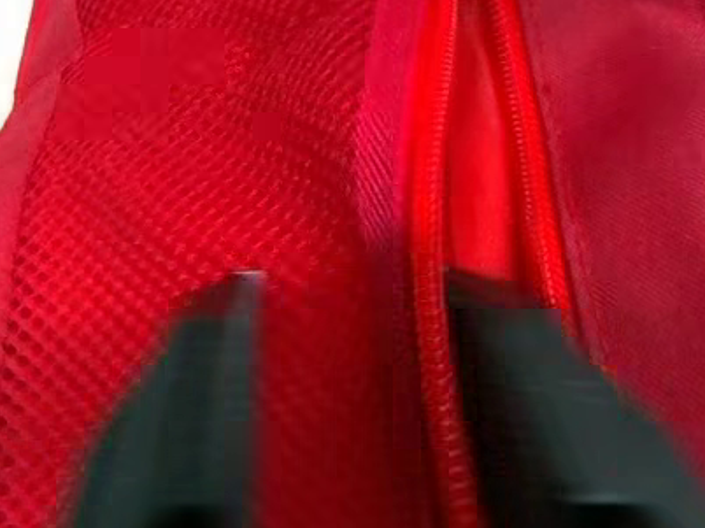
**Question:** Guess how far point (263,60) is from the lens.
**Answer:** 126 millimetres

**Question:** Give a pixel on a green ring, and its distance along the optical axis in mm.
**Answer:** no green ring in this image

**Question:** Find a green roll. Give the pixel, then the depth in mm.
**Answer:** not found

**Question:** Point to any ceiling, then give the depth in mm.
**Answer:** not in frame

